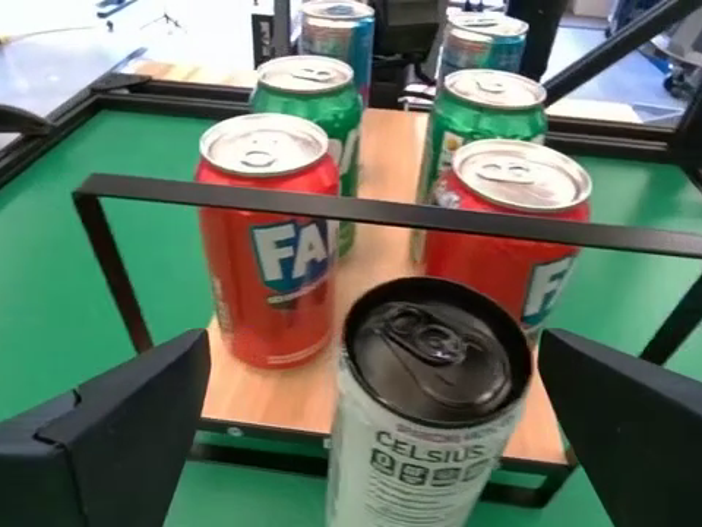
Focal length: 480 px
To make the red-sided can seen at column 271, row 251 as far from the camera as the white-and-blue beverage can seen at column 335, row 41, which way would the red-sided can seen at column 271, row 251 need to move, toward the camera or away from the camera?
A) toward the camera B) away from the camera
B) away from the camera
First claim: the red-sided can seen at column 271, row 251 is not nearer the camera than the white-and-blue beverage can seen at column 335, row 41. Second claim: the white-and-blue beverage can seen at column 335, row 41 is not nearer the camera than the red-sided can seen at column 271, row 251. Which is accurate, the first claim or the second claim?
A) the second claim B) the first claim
A) the second claim
